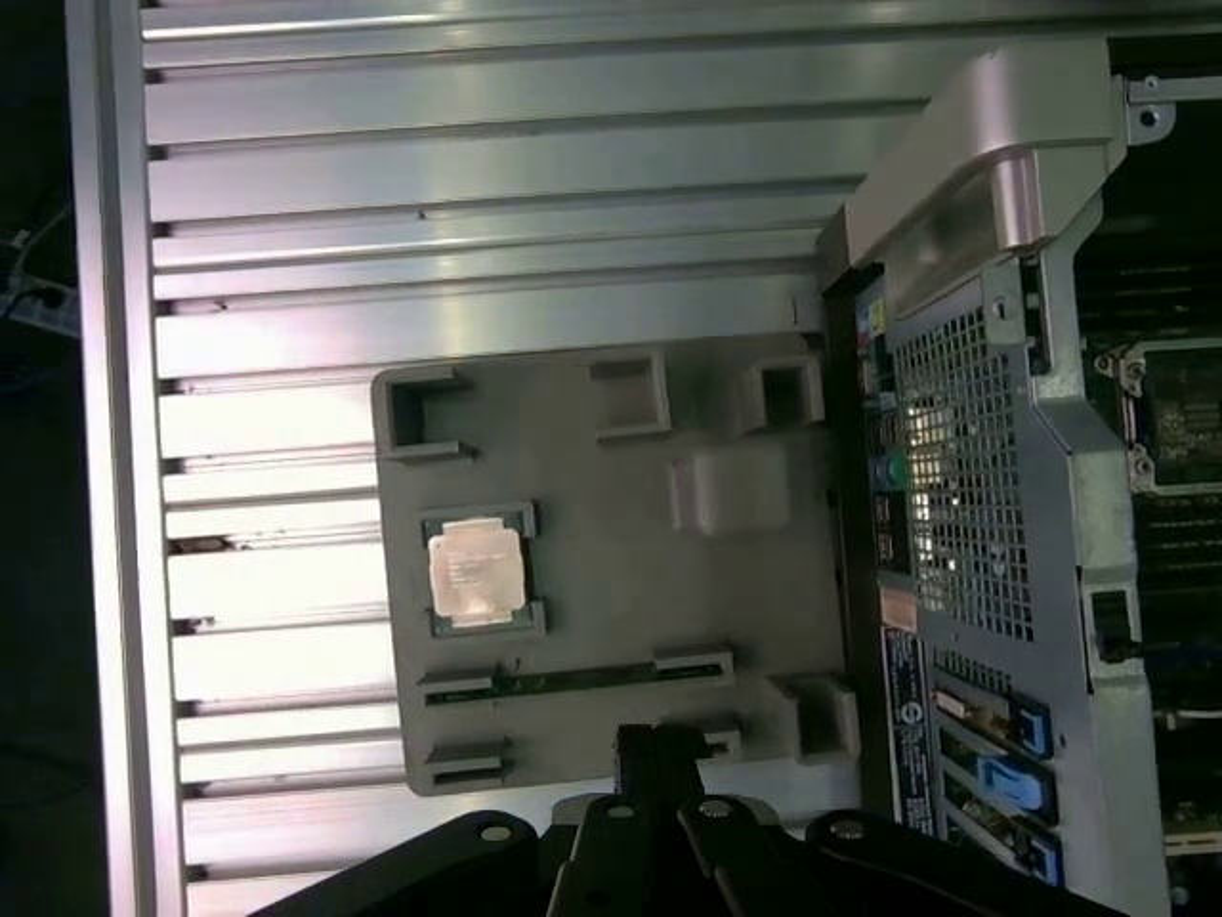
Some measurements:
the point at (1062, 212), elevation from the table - 16.6 cm.
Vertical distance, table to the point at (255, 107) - 0.0 cm.
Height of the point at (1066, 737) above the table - 15.6 cm.
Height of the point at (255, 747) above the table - 0.0 cm.
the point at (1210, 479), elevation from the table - 1.9 cm.
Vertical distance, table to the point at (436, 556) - 2.1 cm.
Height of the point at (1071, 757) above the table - 15.8 cm.
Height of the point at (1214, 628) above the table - 1.6 cm.
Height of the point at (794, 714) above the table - 4.4 cm.
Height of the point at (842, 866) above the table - 27.2 cm.
